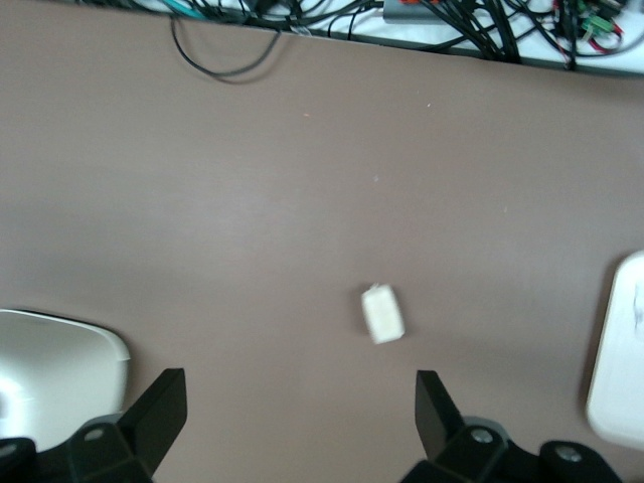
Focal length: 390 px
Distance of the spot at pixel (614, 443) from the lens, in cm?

about 46.2cm

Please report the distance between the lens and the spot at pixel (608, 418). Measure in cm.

about 46.1cm

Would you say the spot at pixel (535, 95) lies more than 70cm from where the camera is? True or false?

false

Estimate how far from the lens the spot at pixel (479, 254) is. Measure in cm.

about 48.0cm

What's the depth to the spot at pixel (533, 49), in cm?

about 47.4cm

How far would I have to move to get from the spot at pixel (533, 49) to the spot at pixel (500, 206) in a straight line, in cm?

about 19.7cm

